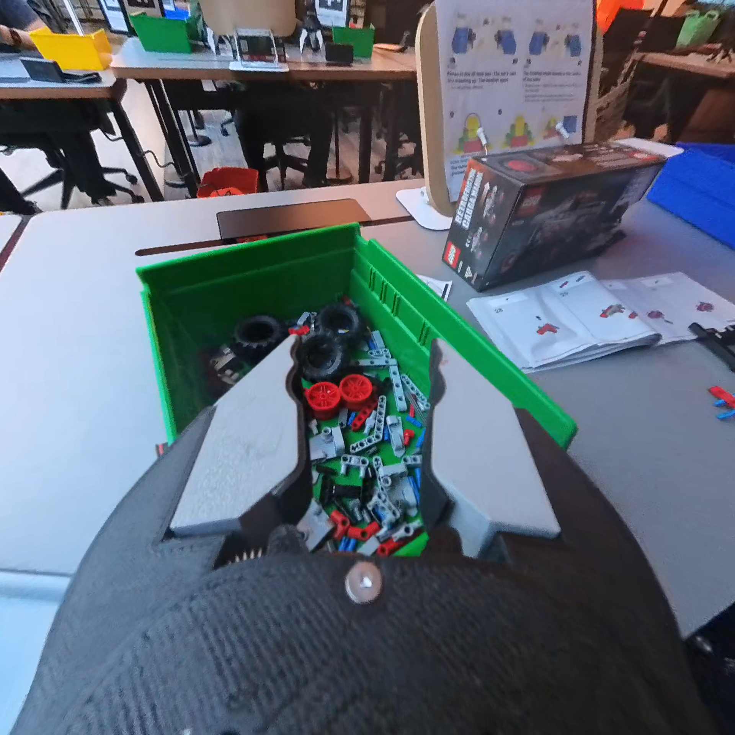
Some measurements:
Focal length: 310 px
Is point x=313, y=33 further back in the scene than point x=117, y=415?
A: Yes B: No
A: Yes

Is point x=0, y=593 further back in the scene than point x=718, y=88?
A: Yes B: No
B: No

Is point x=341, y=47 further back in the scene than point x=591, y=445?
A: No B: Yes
B: Yes

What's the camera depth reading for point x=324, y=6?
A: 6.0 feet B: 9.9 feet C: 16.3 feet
A: 6.0 feet

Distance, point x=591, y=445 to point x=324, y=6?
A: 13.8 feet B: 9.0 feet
B: 9.0 feet

